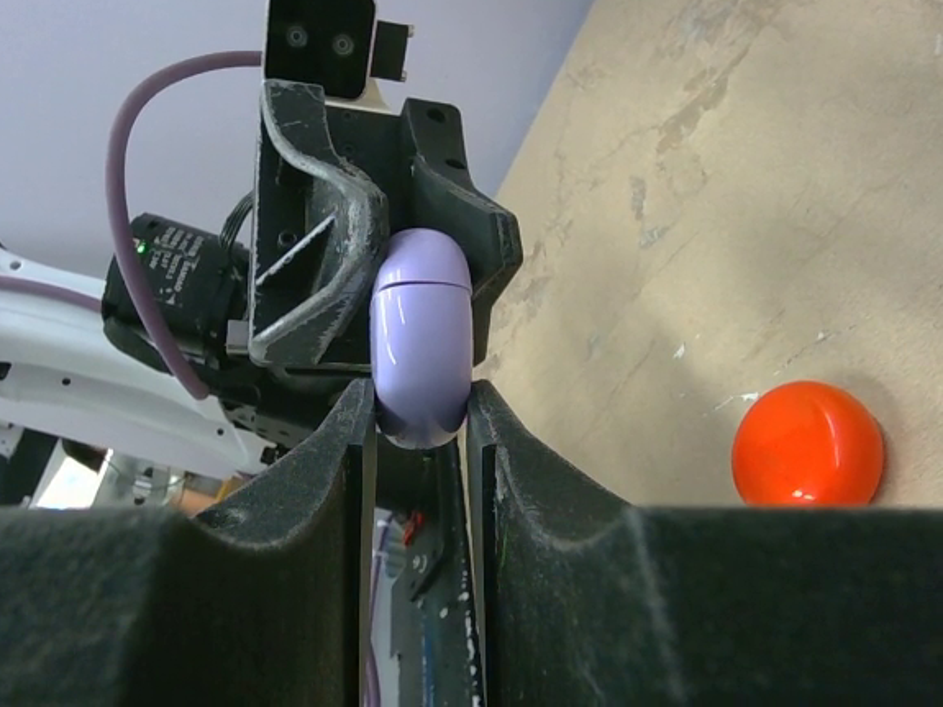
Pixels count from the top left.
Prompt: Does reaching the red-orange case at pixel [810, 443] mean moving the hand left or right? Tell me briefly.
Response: Easy: right.

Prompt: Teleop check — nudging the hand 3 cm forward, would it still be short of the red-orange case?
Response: No

